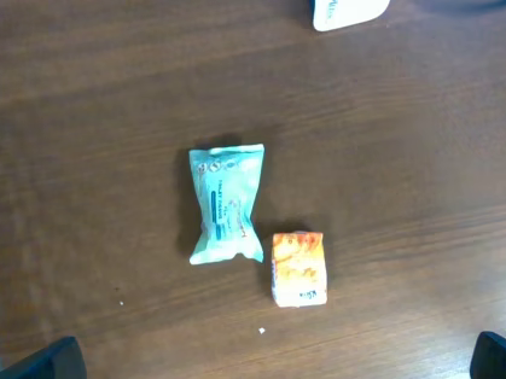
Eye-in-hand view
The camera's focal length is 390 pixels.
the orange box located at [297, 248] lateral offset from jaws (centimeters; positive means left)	-1.6
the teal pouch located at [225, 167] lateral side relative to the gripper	left
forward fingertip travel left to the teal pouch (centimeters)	30.5
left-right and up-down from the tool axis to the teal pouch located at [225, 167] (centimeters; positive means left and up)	5.7, -5.5
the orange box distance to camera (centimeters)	40.5
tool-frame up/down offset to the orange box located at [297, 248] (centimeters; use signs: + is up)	-13.4
